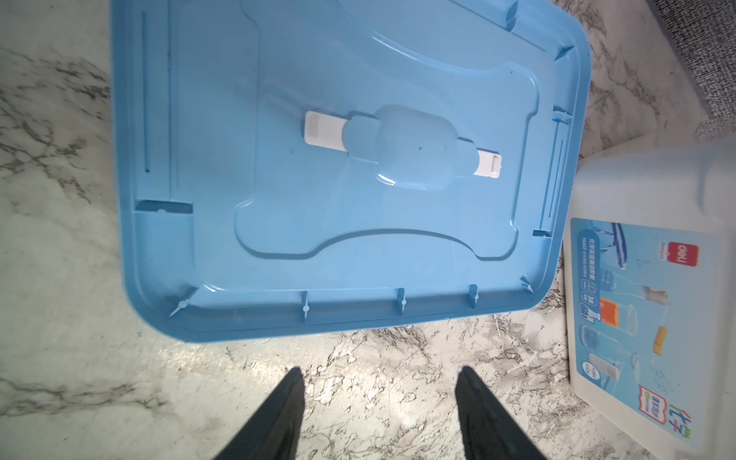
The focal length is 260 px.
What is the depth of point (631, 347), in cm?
24.1
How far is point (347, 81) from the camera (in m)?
0.166
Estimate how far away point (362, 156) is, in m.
0.176
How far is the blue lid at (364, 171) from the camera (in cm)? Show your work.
Real size ≈ 34.3 cm
Edges: (116, 171), (575, 171)
Size in the image = 575 − 116 = 459 px
Distance from the camera = focal length × real size ÷ size in the image = 260 × 34.3 ÷ 459 = 19.4 cm
